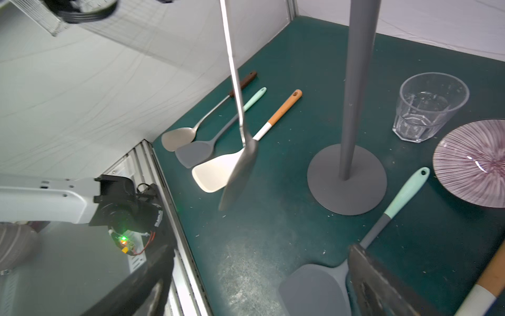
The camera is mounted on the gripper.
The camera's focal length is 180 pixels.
Measured at the fingertips, my distance to the spatula at (313, 292) is 25.7 cm.
